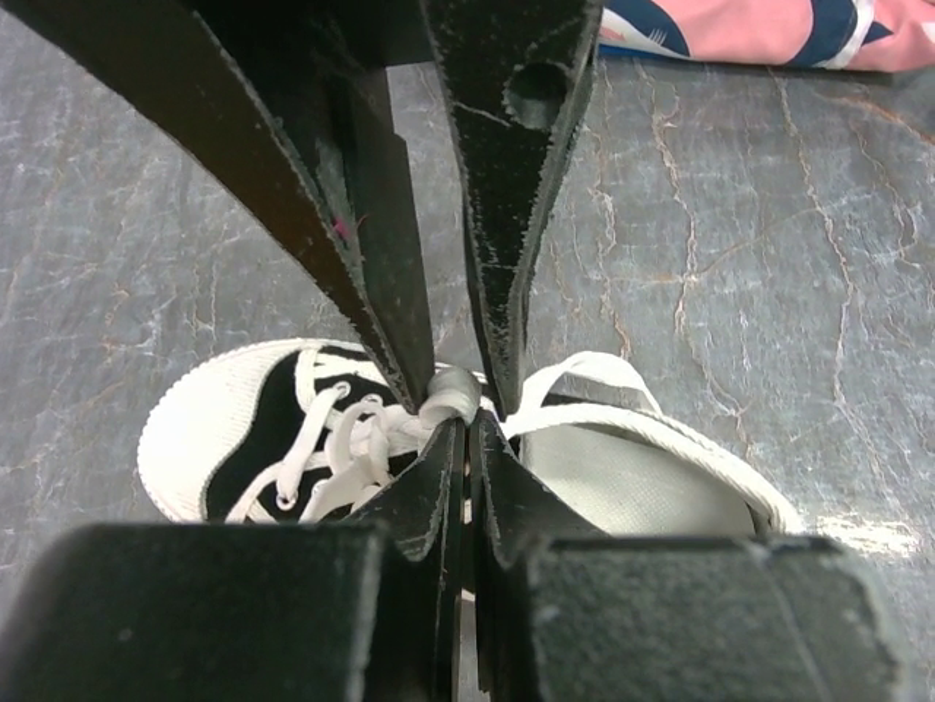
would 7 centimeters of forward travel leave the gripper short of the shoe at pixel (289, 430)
no
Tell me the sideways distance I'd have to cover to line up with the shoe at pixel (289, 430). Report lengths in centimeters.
left 6.8 centimeters
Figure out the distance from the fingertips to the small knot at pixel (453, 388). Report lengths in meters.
about 0.016 meters
